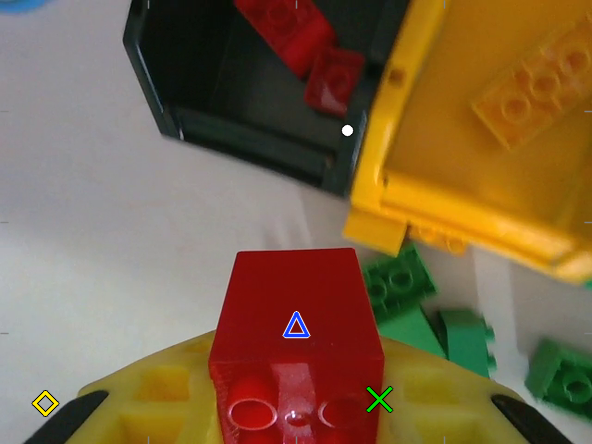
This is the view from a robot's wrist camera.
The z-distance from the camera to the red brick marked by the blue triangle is 70mm.
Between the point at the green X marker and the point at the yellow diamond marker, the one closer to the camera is the point at the green X marker.
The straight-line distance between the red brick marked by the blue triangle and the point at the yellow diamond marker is 340mm.
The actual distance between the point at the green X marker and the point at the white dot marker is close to 118mm.
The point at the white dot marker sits 158mm from the camera.
